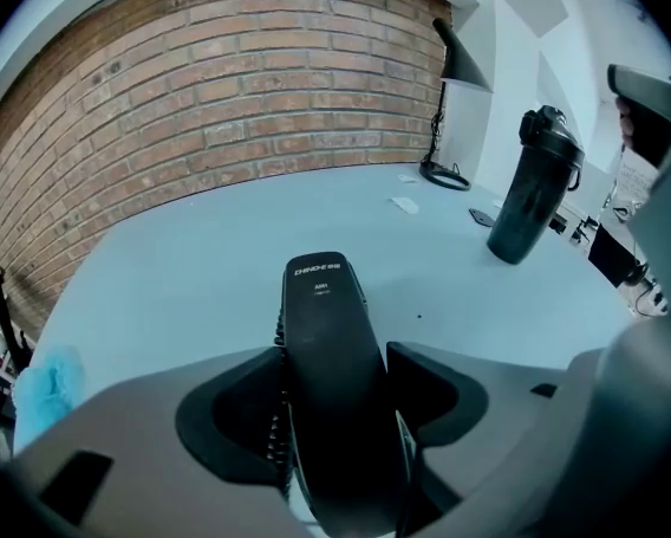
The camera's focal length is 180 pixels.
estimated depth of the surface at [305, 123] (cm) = 41.0
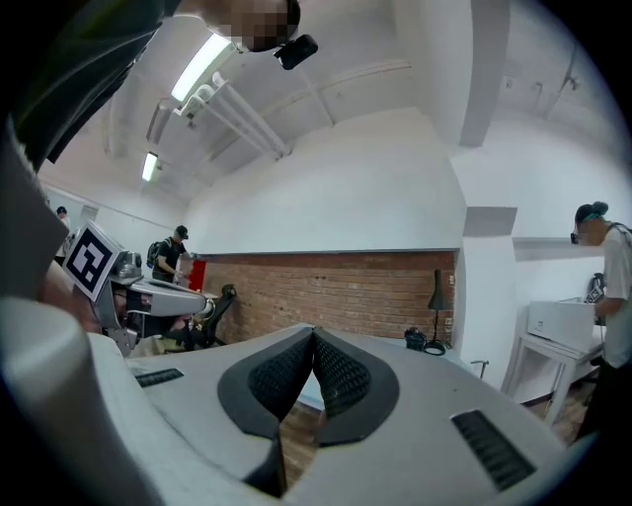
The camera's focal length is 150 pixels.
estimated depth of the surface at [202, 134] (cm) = 162.3
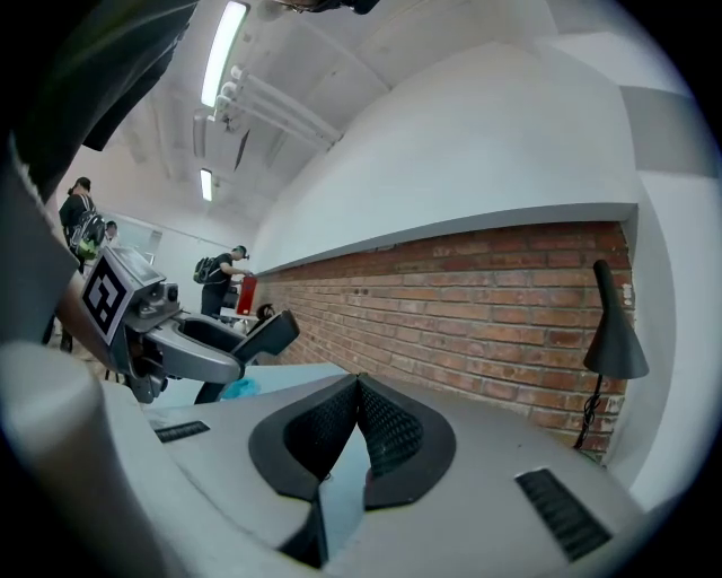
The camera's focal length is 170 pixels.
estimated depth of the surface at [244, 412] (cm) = 5.5
